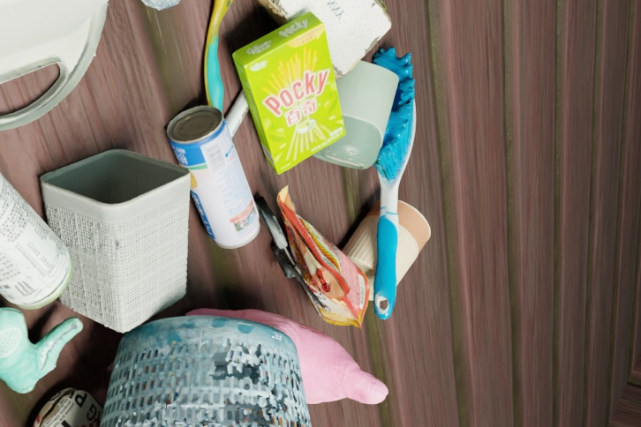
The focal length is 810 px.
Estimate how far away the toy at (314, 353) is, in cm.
80.4
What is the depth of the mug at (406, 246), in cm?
103.0
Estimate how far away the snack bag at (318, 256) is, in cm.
86.2
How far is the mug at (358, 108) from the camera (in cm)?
90.7
